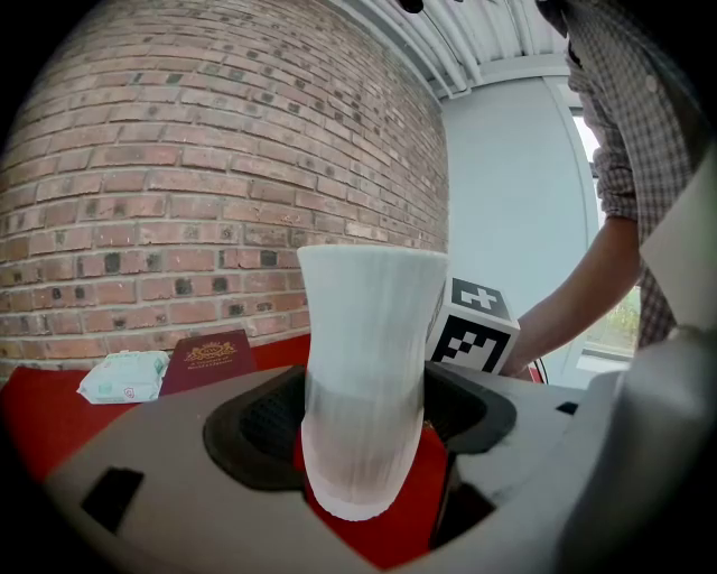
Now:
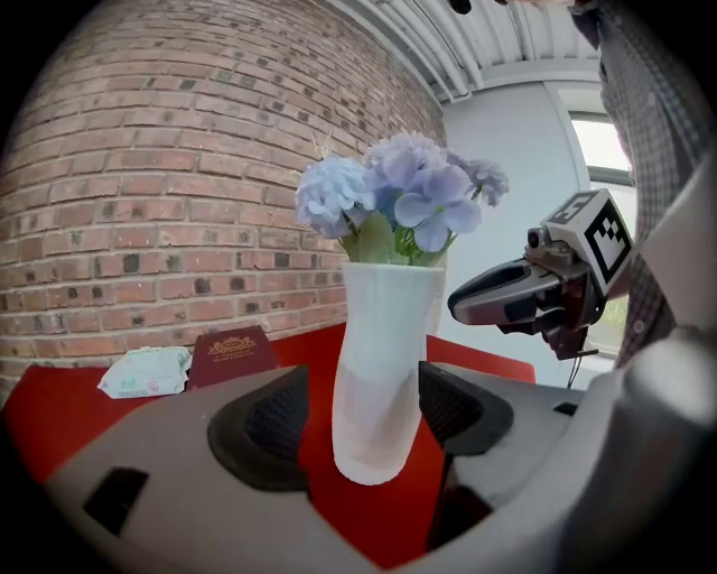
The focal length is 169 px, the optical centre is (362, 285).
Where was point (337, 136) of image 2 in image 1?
[330, 128]
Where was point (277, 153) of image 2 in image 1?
[264, 144]
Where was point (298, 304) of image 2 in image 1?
[287, 306]
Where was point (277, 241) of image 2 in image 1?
[263, 238]
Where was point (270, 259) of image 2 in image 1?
[255, 257]
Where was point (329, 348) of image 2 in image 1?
hidden
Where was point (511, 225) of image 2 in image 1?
[512, 223]
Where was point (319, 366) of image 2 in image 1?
hidden
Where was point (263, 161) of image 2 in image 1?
[250, 154]
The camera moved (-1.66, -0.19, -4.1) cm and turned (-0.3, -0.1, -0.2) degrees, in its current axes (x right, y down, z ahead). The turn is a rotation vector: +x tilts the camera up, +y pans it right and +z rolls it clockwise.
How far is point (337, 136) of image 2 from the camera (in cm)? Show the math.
Match in image 1: (330, 128)
Lens distortion: too large to triangulate
Depth by eye ≈ 48.4 cm
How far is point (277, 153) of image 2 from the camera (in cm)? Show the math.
Match in image 1: (264, 144)
Lens distortion: too large to triangulate
Depth by eye ≈ 36.9 cm
